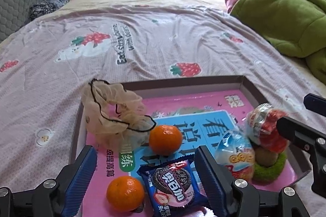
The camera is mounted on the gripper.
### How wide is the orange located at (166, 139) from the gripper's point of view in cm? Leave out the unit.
4.1

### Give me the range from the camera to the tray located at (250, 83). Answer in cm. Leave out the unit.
29.5

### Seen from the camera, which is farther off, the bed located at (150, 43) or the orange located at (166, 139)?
bed

